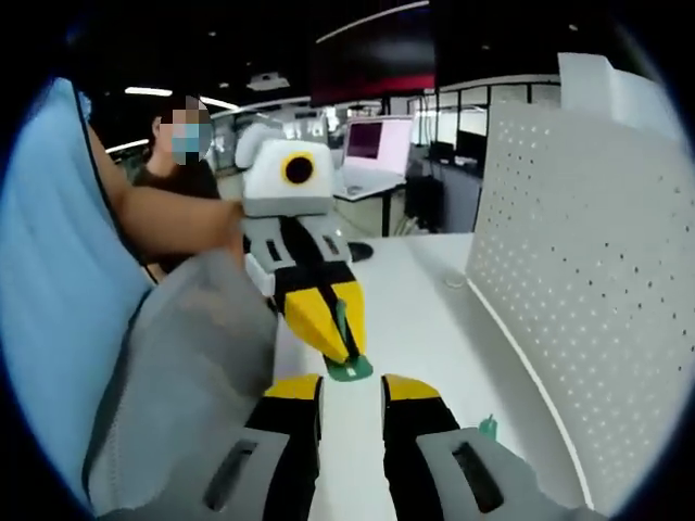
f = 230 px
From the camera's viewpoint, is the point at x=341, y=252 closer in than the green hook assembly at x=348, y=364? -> no
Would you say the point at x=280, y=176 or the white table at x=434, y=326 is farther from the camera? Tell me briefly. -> Farther: the white table at x=434, y=326
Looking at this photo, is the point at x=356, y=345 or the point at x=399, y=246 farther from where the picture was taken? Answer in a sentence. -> The farther one is the point at x=399, y=246.
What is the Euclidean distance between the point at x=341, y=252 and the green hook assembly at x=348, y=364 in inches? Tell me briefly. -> ~3.4 in
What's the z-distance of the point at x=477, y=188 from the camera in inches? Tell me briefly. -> 72.9 in.
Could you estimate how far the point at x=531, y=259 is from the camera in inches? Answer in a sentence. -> That's 10.5 in.
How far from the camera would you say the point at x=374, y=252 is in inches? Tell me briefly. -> 22.5 in from the camera.
